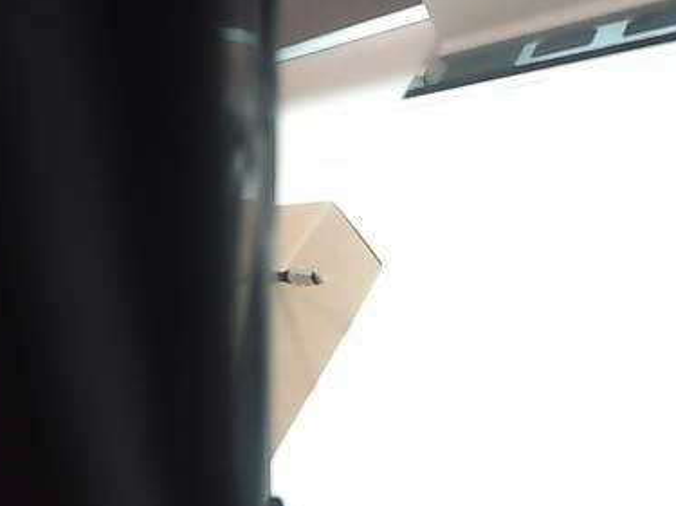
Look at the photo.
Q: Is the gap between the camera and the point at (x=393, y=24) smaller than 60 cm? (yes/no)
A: No
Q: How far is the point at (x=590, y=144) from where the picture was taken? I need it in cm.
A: Approximately 53.3 cm
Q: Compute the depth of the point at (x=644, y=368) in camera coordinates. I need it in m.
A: Approximately 0.391 m
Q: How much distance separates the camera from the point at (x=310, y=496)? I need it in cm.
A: Approximately 44.5 cm
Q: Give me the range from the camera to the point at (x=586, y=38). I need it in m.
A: Approximately 0.631 m
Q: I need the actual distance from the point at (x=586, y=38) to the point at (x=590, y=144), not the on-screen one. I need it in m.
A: Approximately 0.139 m
